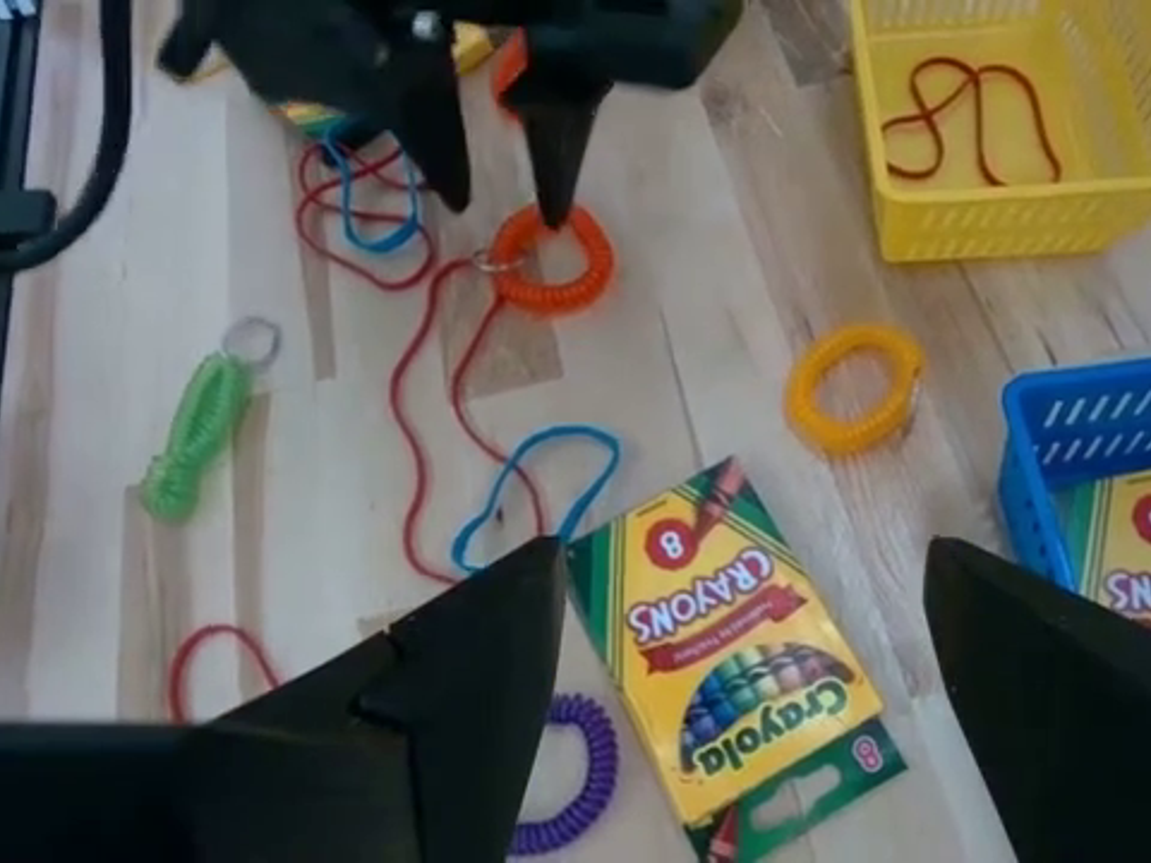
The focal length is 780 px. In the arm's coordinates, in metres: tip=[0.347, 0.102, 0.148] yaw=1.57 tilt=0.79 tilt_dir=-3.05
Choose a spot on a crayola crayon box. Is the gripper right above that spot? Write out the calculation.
Crayola crayon box: at (754, 703)
Where the gripper would land: (748, 690)
Gap right in the picture ≈ 0.002 m
Gap up in the picture ≈ -0.004 m
Picture right, in the arm's axes = (cos(yaw), sin(yaw)) = (cos(1.57), sin(1.57)) = (0.001, 1.000)
Picture up, in the arm's axes = (-sin(yaw), cos(yaw)) = (-1.000, 0.001)
Move = gap right * picture right + gap up * picture up = 0.002 * (0.001, 1.000) + (-0.004) * (-1.000, 0.001) = (0.004, 0.002) m
Target = tip + move = (0.347, 0.102) + (0.004, 0.002) = (0.351, 0.104) m
Distance to move = sqrt(0.004^2 + 0.002^2) = 0.004 m
Lined up (within 0.02 m)? 0.004 < 0.02, so yes
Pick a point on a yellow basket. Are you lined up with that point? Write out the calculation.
Yellow basket: at (1099, 51)
Where the gripper would land: (748, 690)
Gap right in the picture ≈ 0.154 m
Gap up in the picture ≈ 0.250 m
Picture right, in the arm's axes = (cos(yaw), sin(yaw)) = (cos(1.57), sin(1.57)) = (0.001, 1.000)
Picture up, in the arm's axes = (-sin(yaw), cos(yaw)) = (-1.000, 0.001)
Move = gap right * picture right + gap up * picture up = 0.154 * (0.001, 1.000) + 0.250 * (-1.000, 0.001) = (-0.250, 0.154) m
Target = tip + move = (0.347, 0.102) + (-0.250, 0.154) = (0.097, 0.256) m
Distance to move = sqrt((-0.250)^2 + 0.154^2) = 0.294 m
Lined up (within 0.02 m)? 0.294 >= 0.02, so no
